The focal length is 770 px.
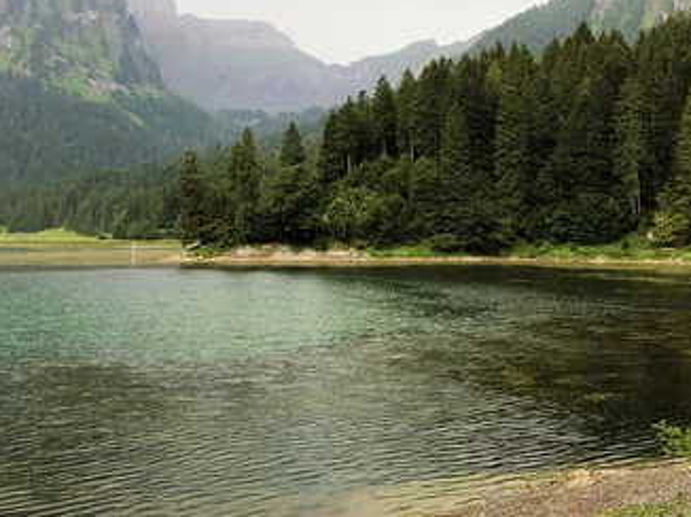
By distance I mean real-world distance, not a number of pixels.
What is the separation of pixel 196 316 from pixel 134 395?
1155 inches

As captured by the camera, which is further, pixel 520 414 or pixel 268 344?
pixel 268 344

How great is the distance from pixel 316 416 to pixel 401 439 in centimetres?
486

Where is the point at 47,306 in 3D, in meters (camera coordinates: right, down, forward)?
(-26.79, 4.17, 73.91)

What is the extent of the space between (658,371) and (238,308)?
1647 inches

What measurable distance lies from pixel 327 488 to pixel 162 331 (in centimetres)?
3616

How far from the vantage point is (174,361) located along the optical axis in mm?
44800

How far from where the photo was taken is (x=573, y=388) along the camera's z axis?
34.5 meters

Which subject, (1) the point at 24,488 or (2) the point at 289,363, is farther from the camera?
(2) the point at 289,363

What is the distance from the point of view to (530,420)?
29.6 metres

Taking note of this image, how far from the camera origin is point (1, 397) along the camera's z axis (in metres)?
35.9

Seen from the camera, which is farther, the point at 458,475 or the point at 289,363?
the point at 289,363

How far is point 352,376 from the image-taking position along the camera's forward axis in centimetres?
3951

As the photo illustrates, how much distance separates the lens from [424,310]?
65836 millimetres

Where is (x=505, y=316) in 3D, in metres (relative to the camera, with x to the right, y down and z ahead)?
(12.84, 4.68, 60.87)

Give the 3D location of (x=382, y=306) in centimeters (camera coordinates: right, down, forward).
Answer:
(351, 429, 7010)

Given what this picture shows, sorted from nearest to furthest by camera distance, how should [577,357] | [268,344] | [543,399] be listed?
[543,399], [577,357], [268,344]

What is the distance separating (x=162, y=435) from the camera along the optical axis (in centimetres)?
2898

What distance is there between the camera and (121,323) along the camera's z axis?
6150cm

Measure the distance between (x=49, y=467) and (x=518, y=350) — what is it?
27599 mm

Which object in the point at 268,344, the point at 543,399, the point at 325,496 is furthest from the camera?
the point at 268,344

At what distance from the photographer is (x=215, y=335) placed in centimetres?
5412

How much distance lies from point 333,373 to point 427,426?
11597mm
